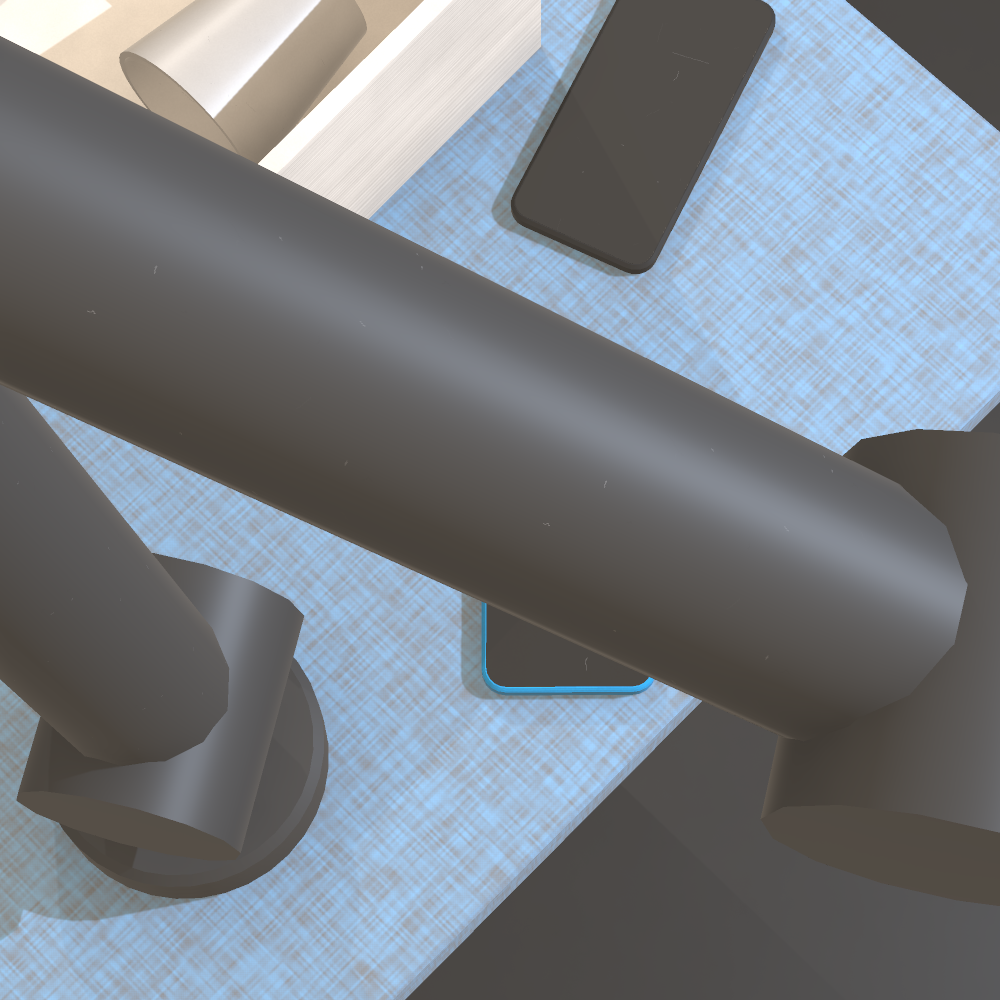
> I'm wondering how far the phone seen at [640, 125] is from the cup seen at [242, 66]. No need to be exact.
About 0.2 meters
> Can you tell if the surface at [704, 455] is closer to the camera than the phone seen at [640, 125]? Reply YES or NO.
YES
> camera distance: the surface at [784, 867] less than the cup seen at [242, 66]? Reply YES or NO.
NO
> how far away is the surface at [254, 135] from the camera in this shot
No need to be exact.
About 1.2 meters
